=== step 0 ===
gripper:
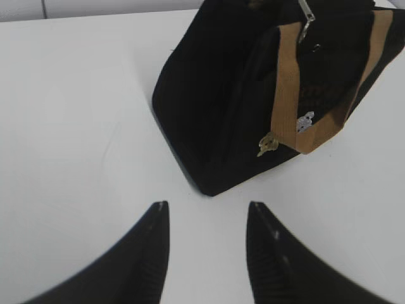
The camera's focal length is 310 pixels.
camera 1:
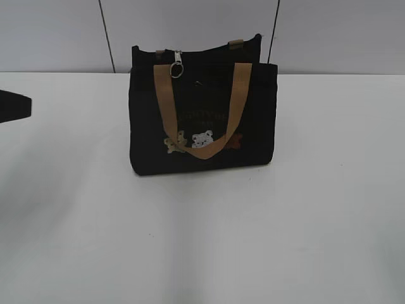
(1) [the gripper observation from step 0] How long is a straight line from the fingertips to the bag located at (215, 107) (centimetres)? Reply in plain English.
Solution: approx 22.6cm
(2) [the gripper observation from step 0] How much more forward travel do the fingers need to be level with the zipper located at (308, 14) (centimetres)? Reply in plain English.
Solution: The zipper located at (308, 14): 17.6cm.
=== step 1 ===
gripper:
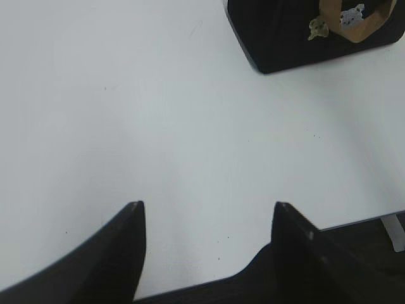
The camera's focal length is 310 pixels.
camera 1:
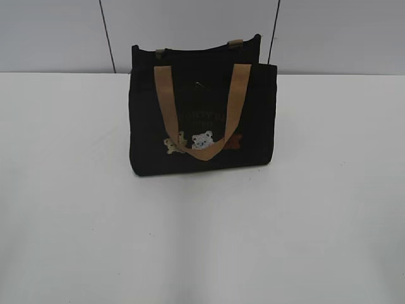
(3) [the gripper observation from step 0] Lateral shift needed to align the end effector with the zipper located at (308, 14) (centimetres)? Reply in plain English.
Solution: Estimate: 8.3cm to the right.
